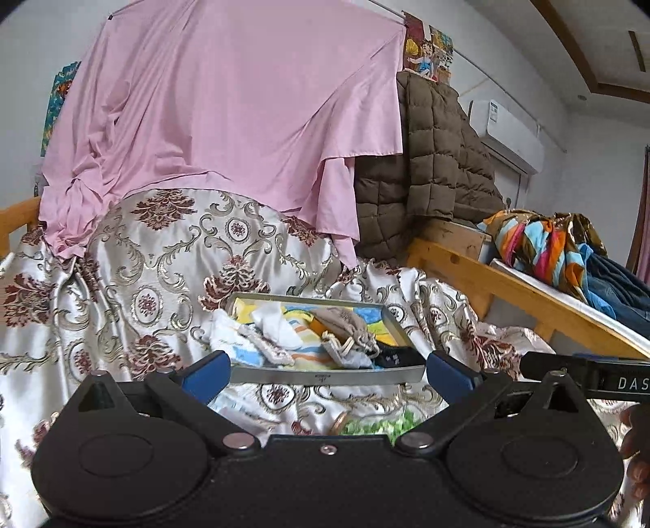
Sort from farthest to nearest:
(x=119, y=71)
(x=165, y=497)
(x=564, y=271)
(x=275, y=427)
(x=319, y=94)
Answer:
(x=319, y=94), (x=119, y=71), (x=564, y=271), (x=275, y=427), (x=165, y=497)

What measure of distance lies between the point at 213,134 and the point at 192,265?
56.7 cm

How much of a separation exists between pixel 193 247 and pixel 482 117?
5.350 feet

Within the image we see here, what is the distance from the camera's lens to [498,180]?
1.775 metres

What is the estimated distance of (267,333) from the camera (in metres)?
0.461

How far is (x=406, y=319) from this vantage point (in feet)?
2.098

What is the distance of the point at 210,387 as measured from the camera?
11.6cm

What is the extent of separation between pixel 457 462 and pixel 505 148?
78.24 inches

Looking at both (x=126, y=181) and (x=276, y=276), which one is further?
(x=126, y=181)

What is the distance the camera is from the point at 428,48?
1.171 meters

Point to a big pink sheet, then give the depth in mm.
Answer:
(228,122), 924 mm

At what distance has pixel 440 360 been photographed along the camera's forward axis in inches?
4.94

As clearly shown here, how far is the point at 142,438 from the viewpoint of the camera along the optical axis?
0.051m

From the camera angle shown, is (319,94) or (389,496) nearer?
(389,496)

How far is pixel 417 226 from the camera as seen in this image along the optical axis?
0.891 m

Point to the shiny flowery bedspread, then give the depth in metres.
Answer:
[134,276], 0.508 metres

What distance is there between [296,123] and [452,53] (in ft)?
3.596

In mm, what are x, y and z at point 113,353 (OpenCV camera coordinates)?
(-311, 107, 350)

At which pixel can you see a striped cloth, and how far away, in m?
[309,353], 0.499 m

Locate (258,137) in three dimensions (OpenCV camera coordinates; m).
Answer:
(-0.255, -0.517, 0.996)
